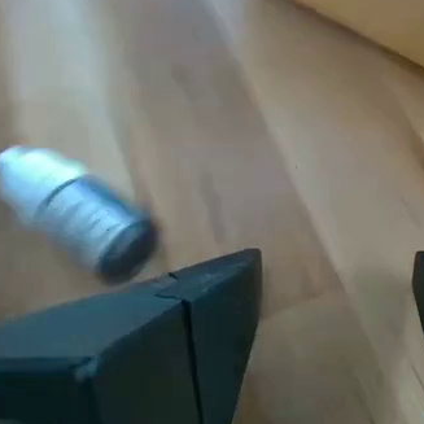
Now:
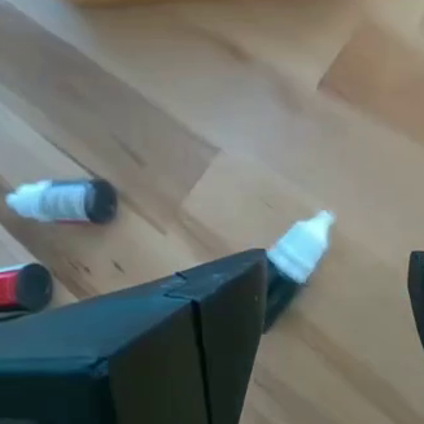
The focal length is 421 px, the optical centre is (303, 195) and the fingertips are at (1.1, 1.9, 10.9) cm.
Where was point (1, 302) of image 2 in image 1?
out of view
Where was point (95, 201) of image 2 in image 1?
[124, 252]
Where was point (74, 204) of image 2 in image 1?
[93, 234]
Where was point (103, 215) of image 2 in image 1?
[120, 277]
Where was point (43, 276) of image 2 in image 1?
out of view
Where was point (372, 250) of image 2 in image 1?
out of view
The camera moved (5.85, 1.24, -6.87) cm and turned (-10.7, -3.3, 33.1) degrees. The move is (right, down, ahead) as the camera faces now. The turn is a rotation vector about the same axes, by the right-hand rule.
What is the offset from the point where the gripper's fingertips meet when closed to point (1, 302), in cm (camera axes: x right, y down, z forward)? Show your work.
In image 1: out of view, so can't triangulate
Estimated depth ≈ 17.1 cm
Right of the camera = (x - centre x) × depth / focal length = (1 - 303) × 17.1 / 421 = -12.3 cm
Down from the camera = (y - centre y) × depth / focal length = (302 - 195) × 17.1 / 421 = 4.3 cm
Offset = (right, down, depth) - fingertips = (-12.3, 4.3, 17.1) - (1.1, 1.9, 10.9) = (-13.4, 2.4, 6.2) cm
Would closing now pinch that exact spot? no
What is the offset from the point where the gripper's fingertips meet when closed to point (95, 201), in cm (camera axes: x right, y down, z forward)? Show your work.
In image 1: (124, 252)
Lens distortion: small
With the camera's turn undone = (124, 252) rotated by (10.7, 3.3, -33.1) degrees = (191, 254)
Shift in x = 191 - 95 = 96 px
Pixels from centre = 191 - 303 = -112 px
Depth = (focal length × move right - pixels from centre × move ahead) / shift = (421 × 5.85 - (-112) × (-6.87)) / 96 = (2462.85 - 769.44) / 96 = 1693.41 / 96 = 17.6 cm
Right of the camera = (x - centre x) × depth / focal length = (95 - 303) × 17.6 / 421 = -8.7 cm
Down from the camera = (y - centre y) × depth / focal length = (201 - 195) × 17.6 / 421 = 0.3 cm
Offset = (right, down, depth) - fingertips = (-8.7, 0.3, 17.6) - (1.1, 1.9, 10.9) = (-9.8, -1.6, 6.7) cm
Would closing now pinch that exact spot? no
